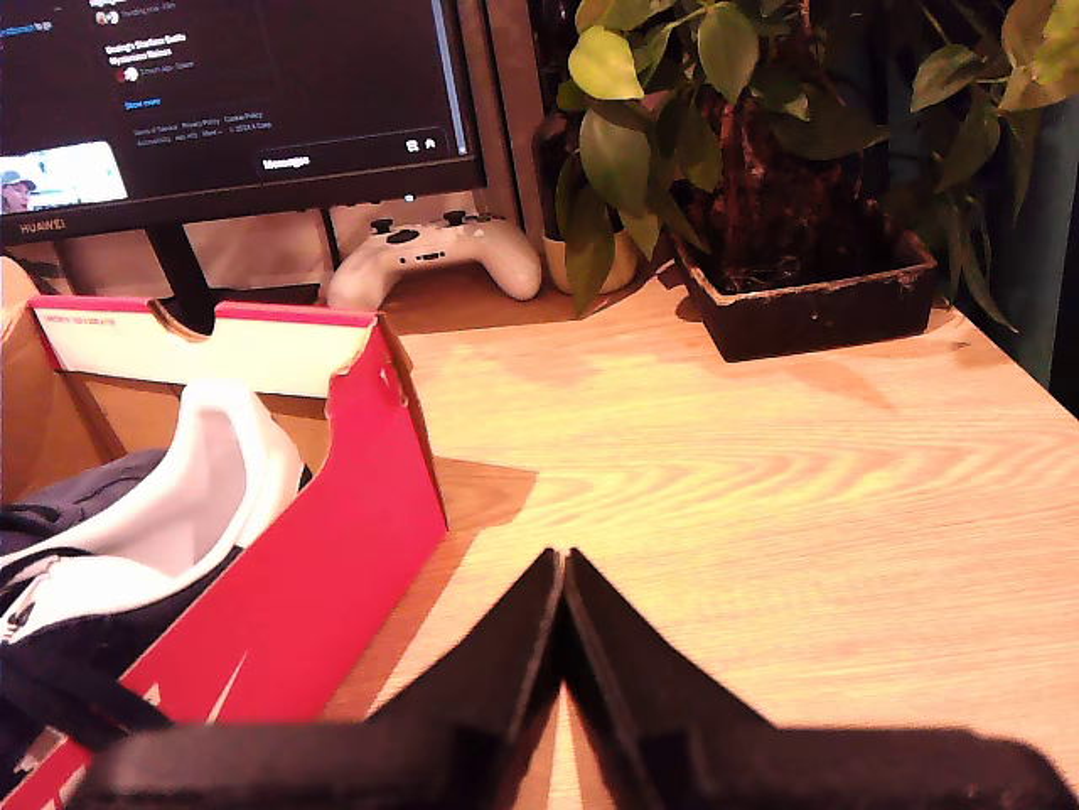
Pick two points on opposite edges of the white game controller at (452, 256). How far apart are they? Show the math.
Actual span ≈ 14.4 cm
Opposite edges: (342, 263), (536, 252)
Span in the image = sqrt((536 - 342)^2 + (263 - 252)^2) = 194 px
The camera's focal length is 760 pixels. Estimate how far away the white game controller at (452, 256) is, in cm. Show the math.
Distance from the camera = focal length * actual span / span in the image = 760 * 14.4 / 194 = 56.4 cm
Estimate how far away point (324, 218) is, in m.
0.618
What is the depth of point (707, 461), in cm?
37.2
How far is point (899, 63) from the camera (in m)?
0.385
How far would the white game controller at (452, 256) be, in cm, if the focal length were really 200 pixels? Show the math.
Distance from the camera = focal length * actual span / span in the image = 200 * 14.4 / 194 = 14.8 cm
